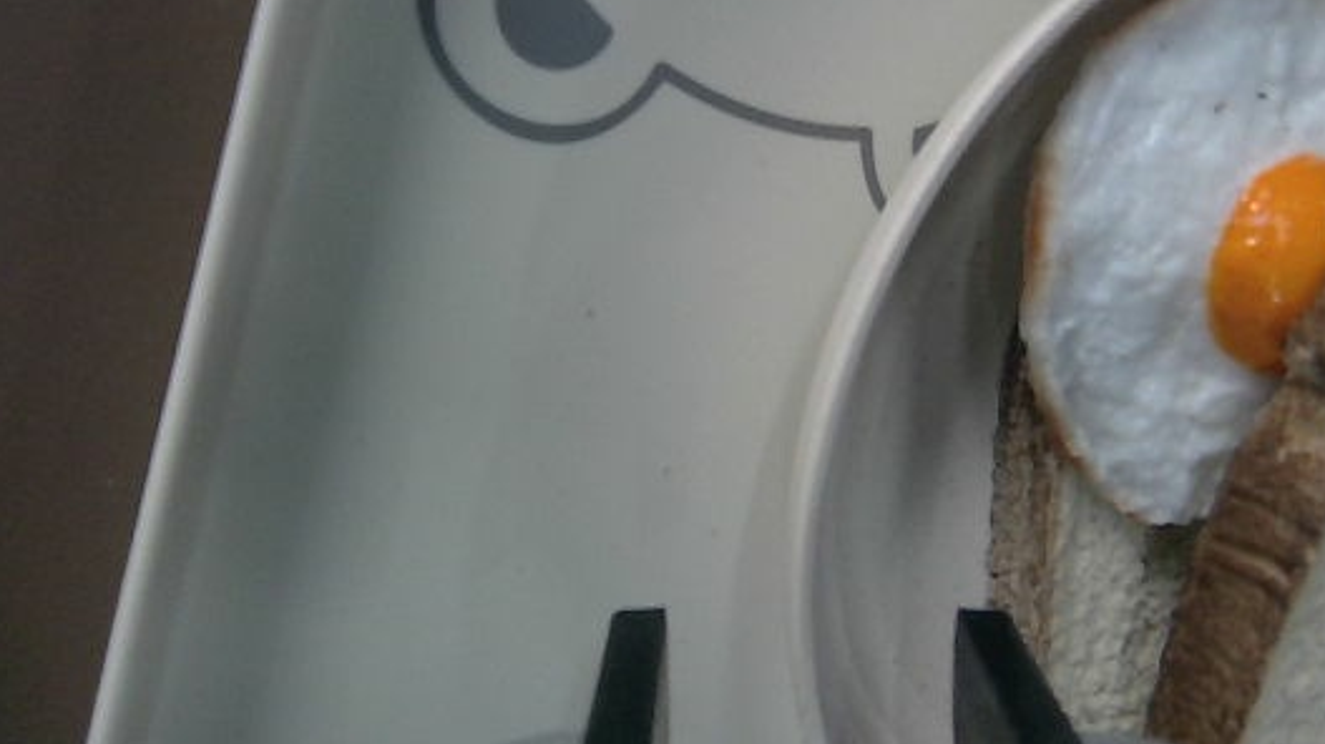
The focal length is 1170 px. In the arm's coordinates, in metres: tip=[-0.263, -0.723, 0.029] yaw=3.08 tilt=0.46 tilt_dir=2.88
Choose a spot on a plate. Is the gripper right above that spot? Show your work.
Plate: at (893, 468)
Going straight down, the gripper lands at: (715, 592)
Offset right in the image ≈ 0.033 m
Offset up in the image ≈ 0.014 m
Image right, in the arm's axes = (cos(yaw), sin(yaw)) = (cos(3.08), sin(3.08)) = (-0.998, 0.062)
Image up, in the arm's axes = (-sin(yaw), cos(yaw)) = (-0.062, -0.998)
Move = offset right × image right + offset up × image up = 0.033 × (-0.998, 0.062) + 0.014 × (-0.062, -0.998) = (-0.034, -0.012) m
New position = tip + move = (-0.263, -0.723) + (-0.034, -0.012) = (-0.297, -0.735) m
Length of the move = √((-0.034)² + (-0.012)²) = 0.036 m
Lined up (within 0.02 m)? 0.036 ≥ 0.02, so no
